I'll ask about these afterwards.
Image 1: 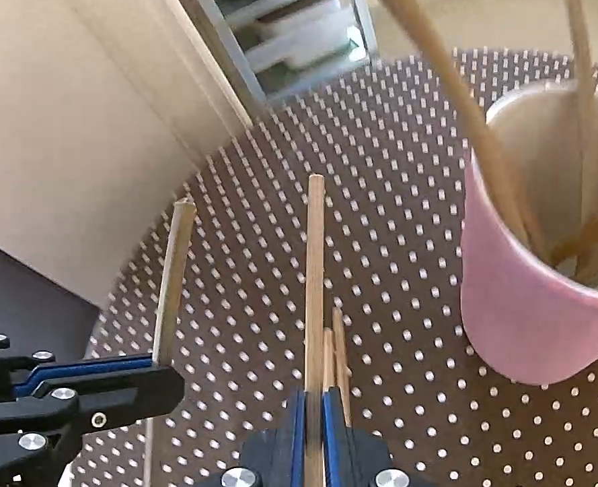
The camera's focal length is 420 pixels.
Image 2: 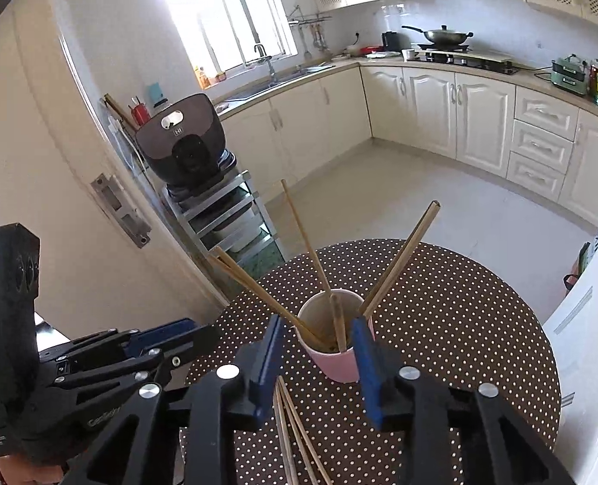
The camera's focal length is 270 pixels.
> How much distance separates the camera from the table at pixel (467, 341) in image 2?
28.1 centimetres
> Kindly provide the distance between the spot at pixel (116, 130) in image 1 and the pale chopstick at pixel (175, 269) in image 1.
23.4 centimetres
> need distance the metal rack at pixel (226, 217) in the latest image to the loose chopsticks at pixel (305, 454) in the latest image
81.7 centimetres
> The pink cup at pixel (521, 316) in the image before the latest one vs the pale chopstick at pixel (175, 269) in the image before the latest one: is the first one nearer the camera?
yes
